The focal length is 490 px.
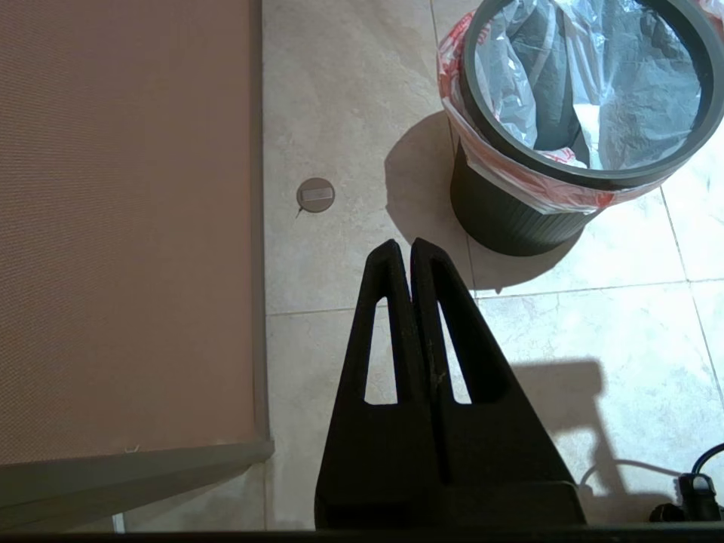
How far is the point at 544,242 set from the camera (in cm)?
65.9

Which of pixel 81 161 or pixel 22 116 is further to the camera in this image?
pixel 81 161

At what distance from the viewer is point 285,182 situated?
77.0cm

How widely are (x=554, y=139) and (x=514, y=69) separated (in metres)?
0.109

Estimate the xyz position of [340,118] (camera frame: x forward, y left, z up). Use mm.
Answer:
(805, 37, 251)

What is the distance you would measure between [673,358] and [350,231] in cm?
48.3

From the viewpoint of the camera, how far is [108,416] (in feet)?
1.006

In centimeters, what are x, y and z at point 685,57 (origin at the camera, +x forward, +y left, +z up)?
(50.0, -33.2, 21.9)

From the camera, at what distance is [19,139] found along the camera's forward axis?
25.2 cm

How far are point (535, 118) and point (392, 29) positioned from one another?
0.396 meters

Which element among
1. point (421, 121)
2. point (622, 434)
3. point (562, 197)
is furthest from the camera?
point (421, 121)

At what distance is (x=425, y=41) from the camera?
2.795 feet

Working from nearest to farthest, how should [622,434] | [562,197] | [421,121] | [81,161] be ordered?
[81,161] → [562,197] → [622,434] → [421,121]

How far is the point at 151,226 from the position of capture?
37.9 centimetres

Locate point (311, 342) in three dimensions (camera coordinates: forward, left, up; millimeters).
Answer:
(688, 72, -100)

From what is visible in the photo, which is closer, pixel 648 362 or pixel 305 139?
pixel 648 362

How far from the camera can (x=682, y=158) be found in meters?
0.451

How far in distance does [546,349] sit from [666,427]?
0.178 m

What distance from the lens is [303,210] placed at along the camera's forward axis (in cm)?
75.2

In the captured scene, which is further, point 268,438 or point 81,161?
point 268,438

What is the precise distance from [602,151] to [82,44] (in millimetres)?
533

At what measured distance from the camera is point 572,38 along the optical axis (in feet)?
1.779

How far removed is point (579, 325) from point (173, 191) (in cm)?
54.9
